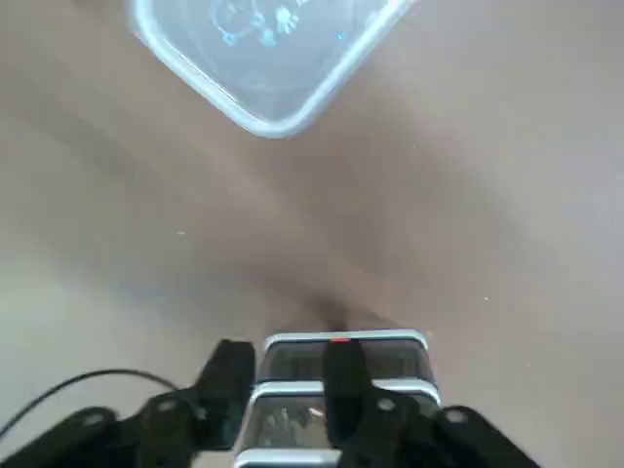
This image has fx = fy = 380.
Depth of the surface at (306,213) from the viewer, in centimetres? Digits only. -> 25.5
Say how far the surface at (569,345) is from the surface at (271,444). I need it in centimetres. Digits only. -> 23.7
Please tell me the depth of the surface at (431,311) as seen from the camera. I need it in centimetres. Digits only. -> 28.6
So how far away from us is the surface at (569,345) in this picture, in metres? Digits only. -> 0.290
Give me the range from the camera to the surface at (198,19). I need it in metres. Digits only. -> 0.202
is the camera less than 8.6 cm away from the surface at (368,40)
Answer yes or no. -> No.
